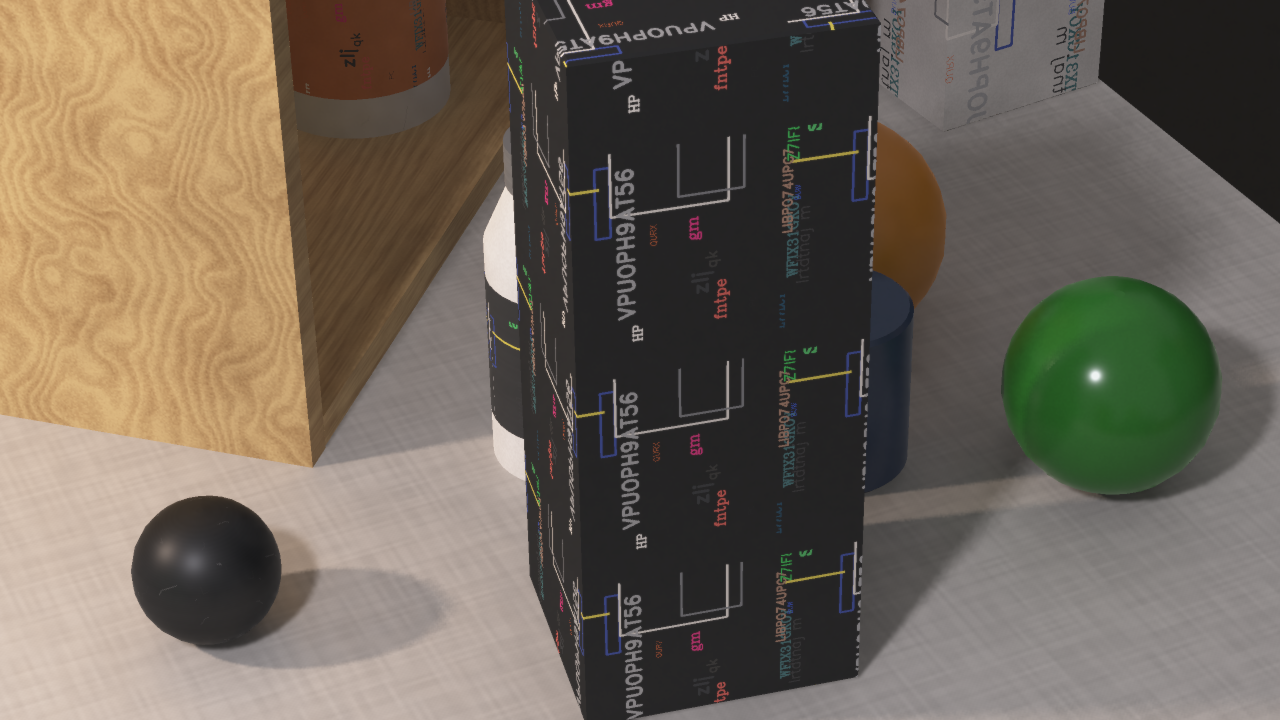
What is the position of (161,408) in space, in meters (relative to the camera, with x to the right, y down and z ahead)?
(-0.140, 0.014, 0.883)

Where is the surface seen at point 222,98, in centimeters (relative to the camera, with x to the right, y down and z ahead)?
(-11.3, -7.1, 81.5)

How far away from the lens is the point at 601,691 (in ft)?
2.549

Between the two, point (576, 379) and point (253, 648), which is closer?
point (576, 379)

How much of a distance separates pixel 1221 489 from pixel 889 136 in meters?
0.145

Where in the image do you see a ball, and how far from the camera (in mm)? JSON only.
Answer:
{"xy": [206, 570], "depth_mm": 788}

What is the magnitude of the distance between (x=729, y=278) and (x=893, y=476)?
169 mm

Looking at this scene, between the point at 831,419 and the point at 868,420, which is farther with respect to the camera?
the point at 868,420

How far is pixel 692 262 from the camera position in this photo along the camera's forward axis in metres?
0.711

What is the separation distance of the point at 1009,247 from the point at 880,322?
14.2 centimetres

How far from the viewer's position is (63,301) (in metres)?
0.871

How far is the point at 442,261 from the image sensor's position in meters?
0.968

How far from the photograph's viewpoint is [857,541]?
771 mm

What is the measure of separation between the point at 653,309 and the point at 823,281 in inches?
1.66

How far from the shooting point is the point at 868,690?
79.4 centimetres

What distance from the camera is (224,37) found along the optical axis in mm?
803

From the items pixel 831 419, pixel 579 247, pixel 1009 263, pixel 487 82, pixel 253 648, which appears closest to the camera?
pixel 579 247

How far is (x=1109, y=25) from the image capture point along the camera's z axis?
1662 millimetres
